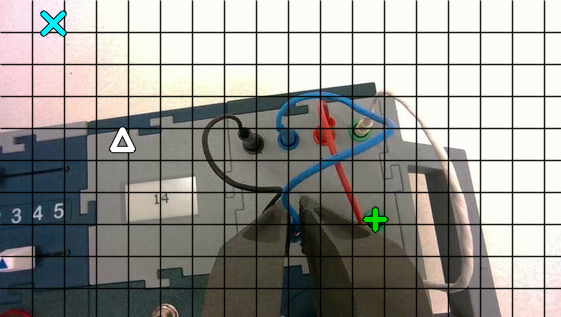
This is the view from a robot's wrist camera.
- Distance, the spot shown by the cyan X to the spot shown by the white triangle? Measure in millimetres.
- roughly 233 millimetres
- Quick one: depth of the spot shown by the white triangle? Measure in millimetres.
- roughly 191 millimetres
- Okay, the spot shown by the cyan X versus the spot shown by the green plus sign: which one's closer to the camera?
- the spot shown by the green plus sign
